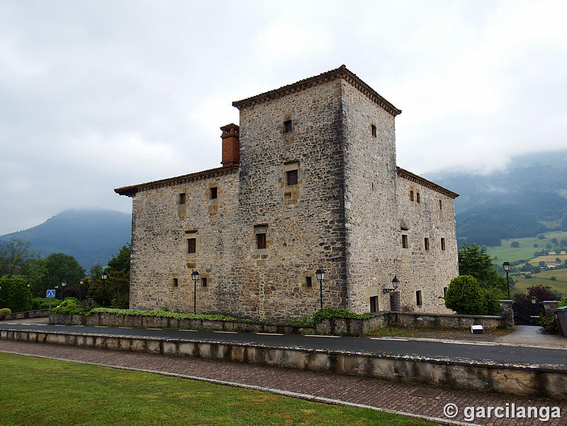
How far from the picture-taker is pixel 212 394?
315 inches

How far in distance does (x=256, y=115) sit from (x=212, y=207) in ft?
20.0

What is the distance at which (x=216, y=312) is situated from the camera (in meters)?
20.8

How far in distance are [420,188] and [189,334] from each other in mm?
17673

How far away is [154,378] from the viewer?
9562 millimetres

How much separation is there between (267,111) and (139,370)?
14.2 meters

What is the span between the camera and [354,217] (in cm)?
1753

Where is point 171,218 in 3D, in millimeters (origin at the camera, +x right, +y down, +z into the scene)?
(-7404, 353, 24000)

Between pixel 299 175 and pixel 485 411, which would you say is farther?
pixel 299 175

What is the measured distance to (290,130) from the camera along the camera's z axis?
63.0 ft

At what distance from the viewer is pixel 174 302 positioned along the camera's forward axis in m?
22.9

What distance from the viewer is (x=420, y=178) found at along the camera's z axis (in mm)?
24250

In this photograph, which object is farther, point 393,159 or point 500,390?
point 393,159

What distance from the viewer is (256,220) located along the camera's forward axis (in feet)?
65.1

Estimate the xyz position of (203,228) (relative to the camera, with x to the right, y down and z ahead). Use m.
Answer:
(-4.92, 0.94, 22.31)

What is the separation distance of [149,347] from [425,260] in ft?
60.6

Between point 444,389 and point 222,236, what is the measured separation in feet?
50.4

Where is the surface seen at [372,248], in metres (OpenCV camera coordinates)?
(4.60, 1.85, 18.70)

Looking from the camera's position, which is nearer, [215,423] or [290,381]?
[215,423]

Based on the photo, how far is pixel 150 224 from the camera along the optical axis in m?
25.0

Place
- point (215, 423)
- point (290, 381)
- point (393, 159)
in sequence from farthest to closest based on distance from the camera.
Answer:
point (393, 159) > point (290, 381) > point (215, 423)

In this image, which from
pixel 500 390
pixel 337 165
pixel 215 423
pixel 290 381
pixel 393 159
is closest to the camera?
pixel 215 423

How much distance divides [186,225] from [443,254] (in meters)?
18.9
